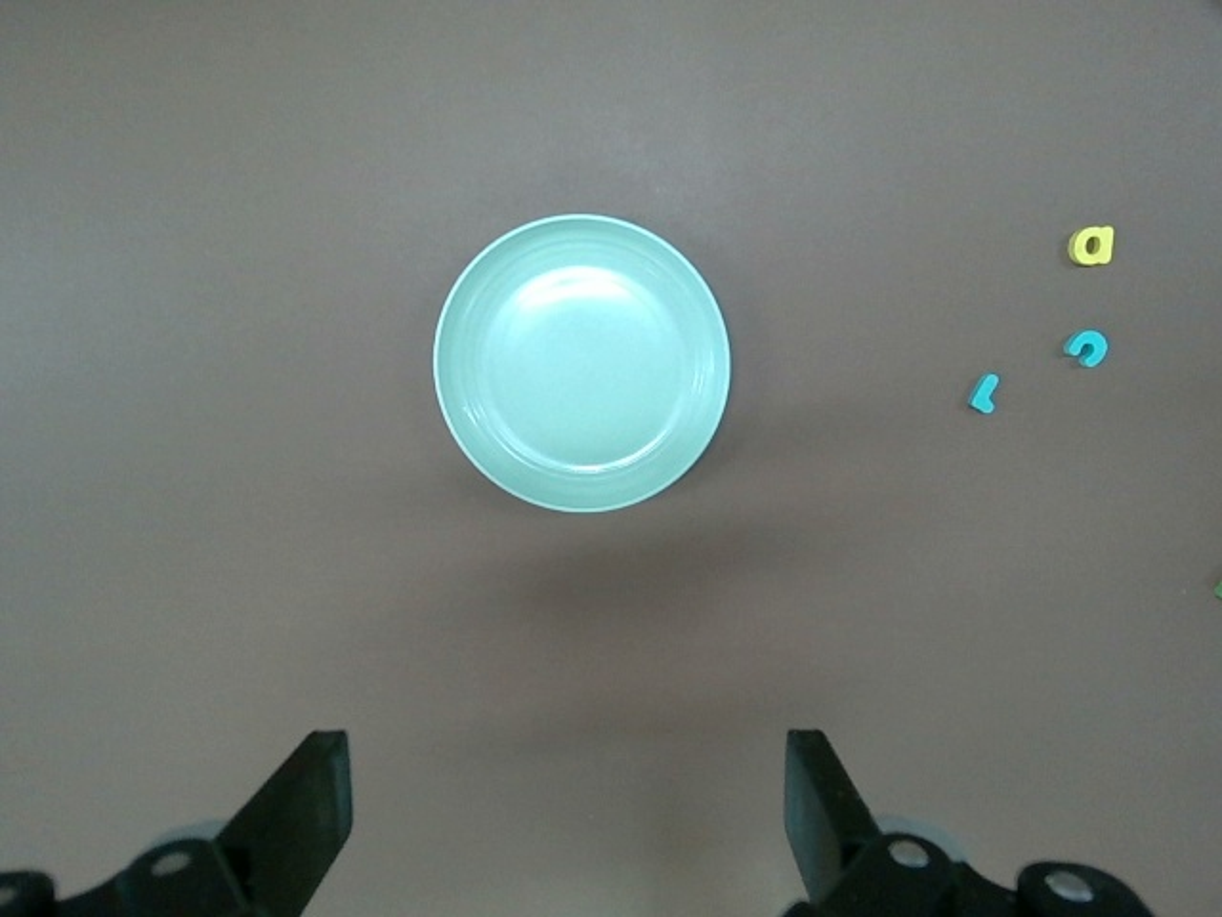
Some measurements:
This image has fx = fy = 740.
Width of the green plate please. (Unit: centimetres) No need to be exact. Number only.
20
